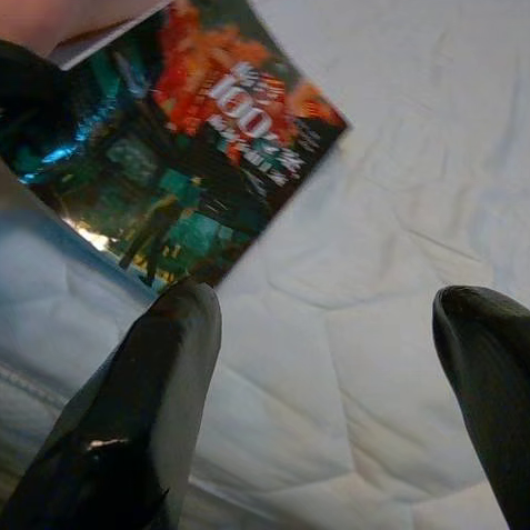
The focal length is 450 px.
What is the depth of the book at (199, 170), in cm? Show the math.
Actual size ≈ 14.1 cm
Edges: (98, 49), (255, 238)
Apparent size = √((255 − 98)² + (238 − 49)²) = 246 px
Distance from the camera = focal length × actual size ÷ apparent size = 450 × 14.1 ÷ 246 = 25.8 cm
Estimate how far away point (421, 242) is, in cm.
32.3
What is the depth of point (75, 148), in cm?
24.8
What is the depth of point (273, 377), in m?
0.253
